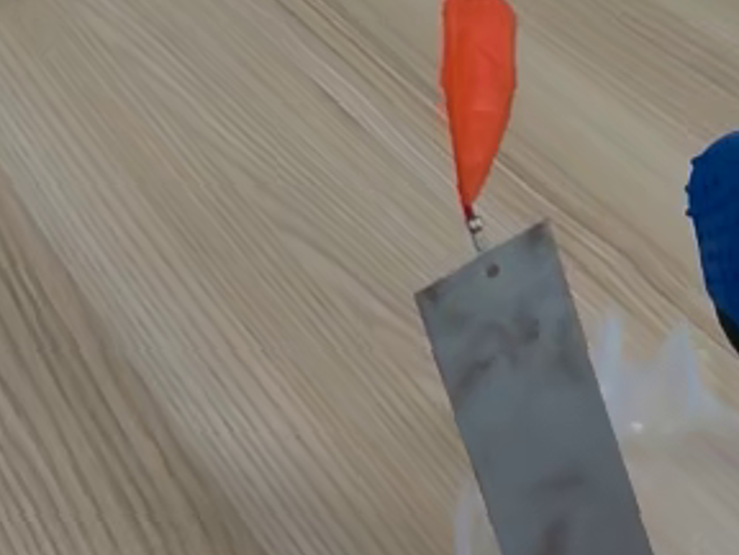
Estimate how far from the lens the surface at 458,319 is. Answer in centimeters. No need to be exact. Roughly 23 cm.
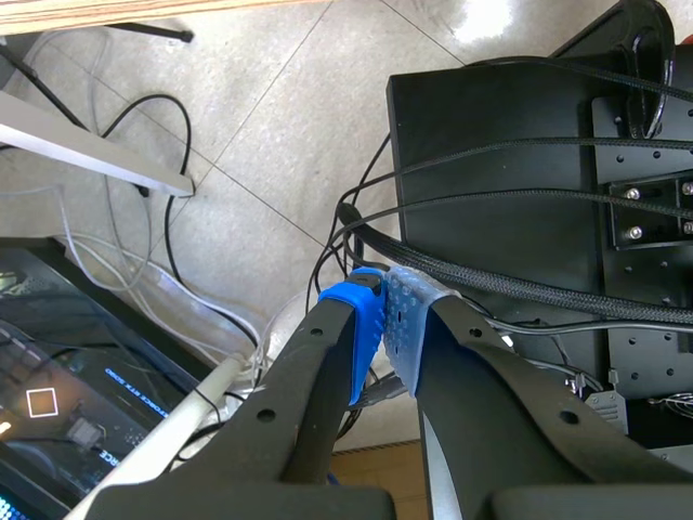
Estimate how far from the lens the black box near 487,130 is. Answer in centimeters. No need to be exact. Roughly 34 cm.
